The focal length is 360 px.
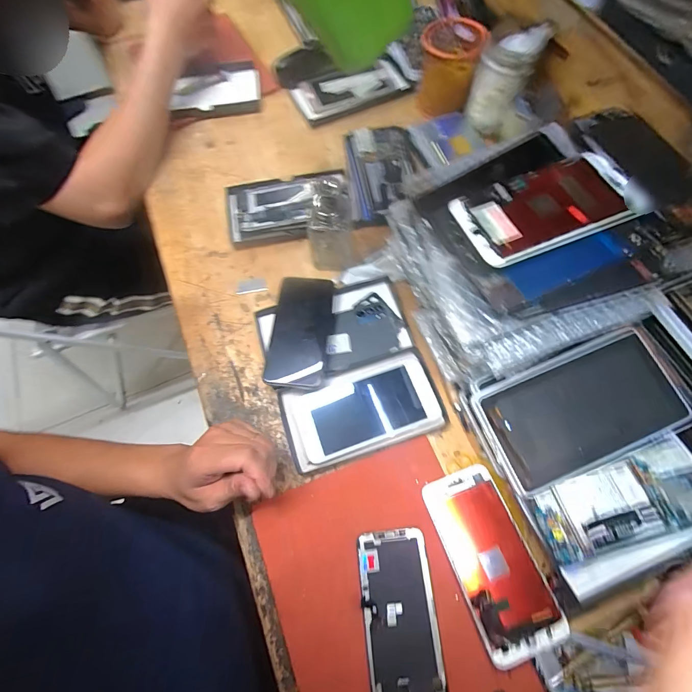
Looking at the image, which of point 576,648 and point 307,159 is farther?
point 307,159

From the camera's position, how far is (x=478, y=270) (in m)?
0.312

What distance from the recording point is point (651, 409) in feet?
1.104

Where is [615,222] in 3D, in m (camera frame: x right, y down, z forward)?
(0.228, -0.104, 0.305)

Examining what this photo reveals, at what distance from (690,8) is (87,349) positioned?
49.81 inches

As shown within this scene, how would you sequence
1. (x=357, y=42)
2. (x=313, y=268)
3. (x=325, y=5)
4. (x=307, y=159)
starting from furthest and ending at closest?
(x=307, y=159), (x=313, y=268), (x=357, y=42), (x=325, y=5)

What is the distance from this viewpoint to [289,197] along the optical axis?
1.645 ft

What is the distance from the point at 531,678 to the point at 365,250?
474 mm

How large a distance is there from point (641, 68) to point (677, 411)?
346 mm

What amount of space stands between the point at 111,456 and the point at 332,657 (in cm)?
28.8

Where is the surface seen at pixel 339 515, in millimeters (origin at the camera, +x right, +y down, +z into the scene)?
(-7, 174, 369)

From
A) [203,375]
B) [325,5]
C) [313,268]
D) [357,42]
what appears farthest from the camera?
[313,268]

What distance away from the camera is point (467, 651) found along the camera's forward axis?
12.80 inches

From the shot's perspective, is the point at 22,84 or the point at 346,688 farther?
the point at 22,84

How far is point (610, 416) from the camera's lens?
0.341m

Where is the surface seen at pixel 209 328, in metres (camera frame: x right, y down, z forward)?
(-0.172, -0.022, 0.454)

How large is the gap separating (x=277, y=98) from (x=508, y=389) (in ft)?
1.905

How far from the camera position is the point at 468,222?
31.6cm

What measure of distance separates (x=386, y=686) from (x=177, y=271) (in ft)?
1.663

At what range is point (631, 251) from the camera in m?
0.308

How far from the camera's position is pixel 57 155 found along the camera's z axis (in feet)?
1.510

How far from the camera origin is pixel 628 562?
0.310m

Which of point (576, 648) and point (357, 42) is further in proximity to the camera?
point (576, 648)
